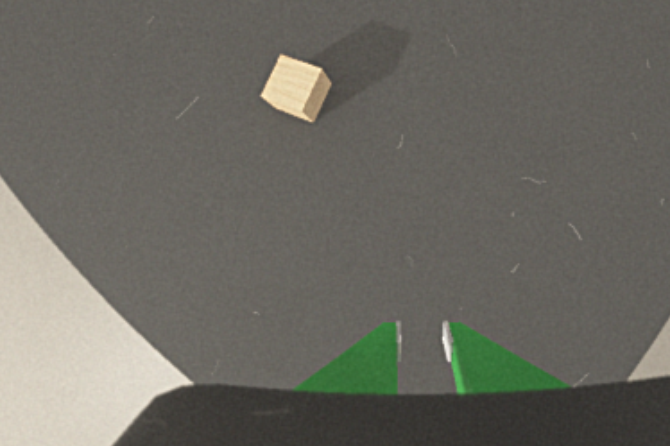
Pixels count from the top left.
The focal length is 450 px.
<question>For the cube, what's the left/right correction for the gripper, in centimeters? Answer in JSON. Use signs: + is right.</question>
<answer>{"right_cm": -6.0}</answer>
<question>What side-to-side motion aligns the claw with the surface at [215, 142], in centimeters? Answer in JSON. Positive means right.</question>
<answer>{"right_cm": -11.5}</answer>
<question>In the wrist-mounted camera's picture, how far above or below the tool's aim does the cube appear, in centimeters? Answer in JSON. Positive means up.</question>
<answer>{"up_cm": 8.6}</answer>
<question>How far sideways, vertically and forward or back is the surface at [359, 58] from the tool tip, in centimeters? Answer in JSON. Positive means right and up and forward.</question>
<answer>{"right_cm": -2.9, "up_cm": 10.6, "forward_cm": 12.8}</answer>
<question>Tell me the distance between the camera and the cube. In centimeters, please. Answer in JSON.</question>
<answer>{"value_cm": 22.7}</answer>
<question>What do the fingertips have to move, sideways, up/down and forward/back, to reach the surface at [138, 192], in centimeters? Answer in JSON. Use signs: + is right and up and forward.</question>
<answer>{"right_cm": -17.1, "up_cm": 3.0, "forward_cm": 12.4}</answer>
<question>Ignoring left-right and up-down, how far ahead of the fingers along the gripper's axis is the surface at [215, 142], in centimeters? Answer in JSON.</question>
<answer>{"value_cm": 12.6}</answer>
